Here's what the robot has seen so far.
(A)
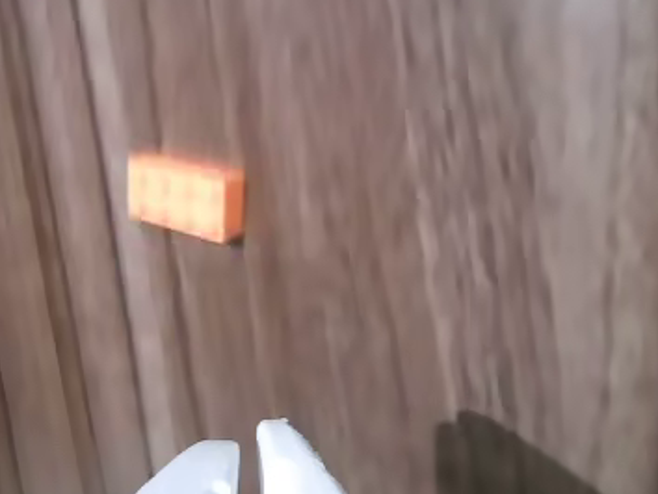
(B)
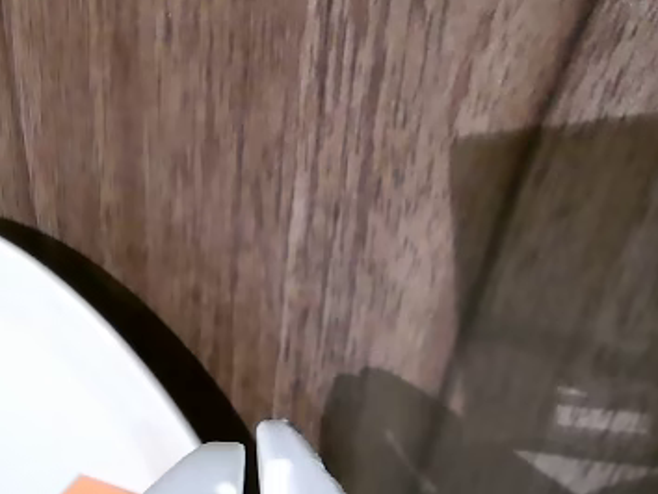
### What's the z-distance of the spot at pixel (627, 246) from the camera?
9.4 cm

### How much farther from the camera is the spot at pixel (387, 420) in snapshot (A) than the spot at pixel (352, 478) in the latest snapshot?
2.4 cm

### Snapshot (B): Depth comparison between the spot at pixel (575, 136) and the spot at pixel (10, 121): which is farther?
the spot at pixel (10, 121)

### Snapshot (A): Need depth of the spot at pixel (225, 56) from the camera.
15.1 cm

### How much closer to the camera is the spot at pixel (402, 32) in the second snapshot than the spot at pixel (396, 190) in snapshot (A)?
4.6 cm

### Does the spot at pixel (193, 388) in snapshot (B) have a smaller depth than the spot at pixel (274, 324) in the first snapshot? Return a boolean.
true

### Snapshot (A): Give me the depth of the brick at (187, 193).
16.0 cm

